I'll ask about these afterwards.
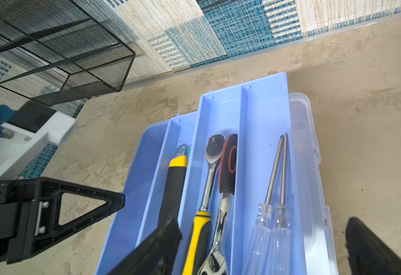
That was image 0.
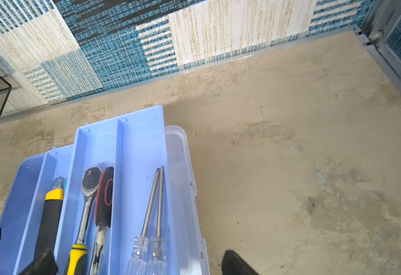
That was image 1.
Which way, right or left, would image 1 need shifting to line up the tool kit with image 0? Right.
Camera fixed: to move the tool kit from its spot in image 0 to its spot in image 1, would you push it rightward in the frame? No.
